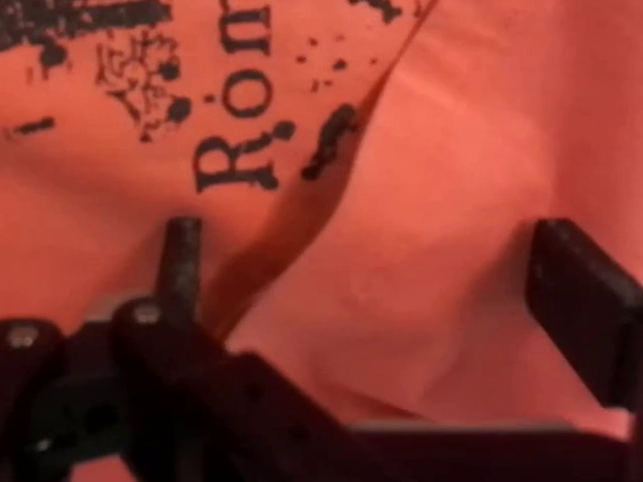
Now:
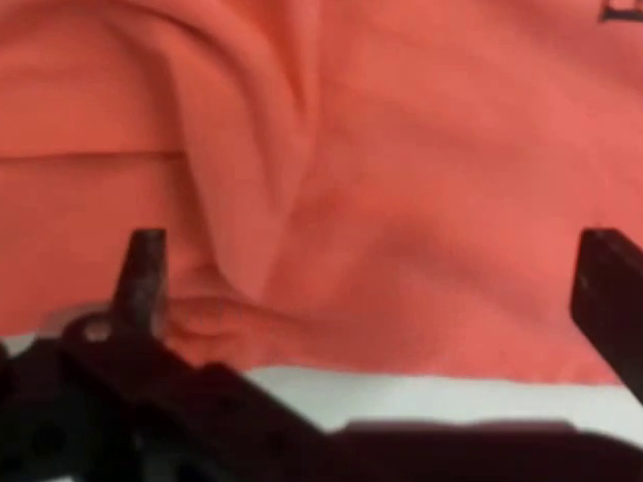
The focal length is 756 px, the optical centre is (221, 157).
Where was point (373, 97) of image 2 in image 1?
hidden
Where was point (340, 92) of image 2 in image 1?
hidden
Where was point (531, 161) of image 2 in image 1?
hidden
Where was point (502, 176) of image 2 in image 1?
hidden
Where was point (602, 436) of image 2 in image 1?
on the gripper
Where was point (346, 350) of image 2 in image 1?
out of view
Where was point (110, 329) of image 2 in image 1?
on the gripper
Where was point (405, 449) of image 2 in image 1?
on the gripper
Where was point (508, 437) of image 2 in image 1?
on the gripper
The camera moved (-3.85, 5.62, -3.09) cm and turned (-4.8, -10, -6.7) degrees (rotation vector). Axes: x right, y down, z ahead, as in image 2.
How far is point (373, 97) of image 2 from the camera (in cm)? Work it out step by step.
Match in image 1: hidden, so can't triangulate
Depth ≈ 20.7 cm
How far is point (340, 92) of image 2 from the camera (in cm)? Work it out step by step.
Match in image 1: hidden, so can't triangulate
Depth ≈ 20.6 cm
